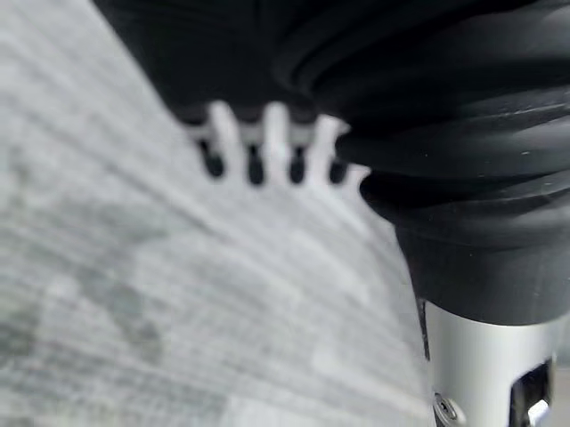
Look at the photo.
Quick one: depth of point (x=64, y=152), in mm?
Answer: 271 mm
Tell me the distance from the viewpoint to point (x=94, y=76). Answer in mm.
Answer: 309 mm
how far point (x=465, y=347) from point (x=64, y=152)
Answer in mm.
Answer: 350 mm
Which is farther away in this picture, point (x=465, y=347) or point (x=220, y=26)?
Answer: point (x=465, y=347)
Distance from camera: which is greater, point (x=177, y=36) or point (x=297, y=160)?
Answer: point (x=297, y=160)
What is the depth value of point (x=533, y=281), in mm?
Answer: 75 mm
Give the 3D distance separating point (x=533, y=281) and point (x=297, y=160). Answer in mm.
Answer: 123 mm
